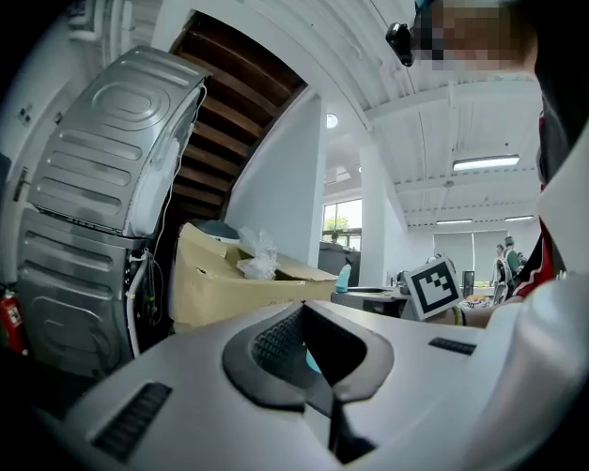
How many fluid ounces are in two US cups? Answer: 16 fluid ounces
Tell me which of the point near (344, 276) and pixel (353, 144) is more distant from the lens. Answer: pixel (353, 144)
If you stretched a string from pixel (209, 205) straight to pixel (342, 265), how long would it be in cm? Answer: about 193 centimetres
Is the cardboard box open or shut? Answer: The cardboard box is open.
If I'm looking through this camera, how far away is pixel (183, 275) in cm? Answer: about 29 centimetres
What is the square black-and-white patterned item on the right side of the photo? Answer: It is a fiducial marker, a square code that cameras can recognize.
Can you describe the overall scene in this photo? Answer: This is a wide-angle view of a bright indoor space with white walls, a white beamed ceiling and strip lights. Grey metal appliances are stacked on the left near the underside of a wooden staircase, and other items stand around the room. Part of a person is visible on the right, and the gripper fills the foreground.
